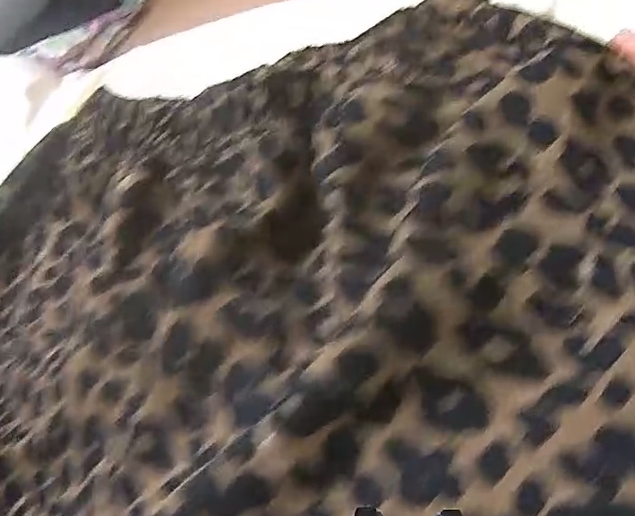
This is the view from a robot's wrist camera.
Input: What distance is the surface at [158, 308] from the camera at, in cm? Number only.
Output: 27.6
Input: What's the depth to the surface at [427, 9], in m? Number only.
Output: 0.320
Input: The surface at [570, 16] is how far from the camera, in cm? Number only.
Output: 30.6
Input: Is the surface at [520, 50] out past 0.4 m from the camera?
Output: no
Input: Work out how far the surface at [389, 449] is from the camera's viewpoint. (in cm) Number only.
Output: 20.3
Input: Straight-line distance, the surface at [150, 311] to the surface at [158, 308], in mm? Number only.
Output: 5
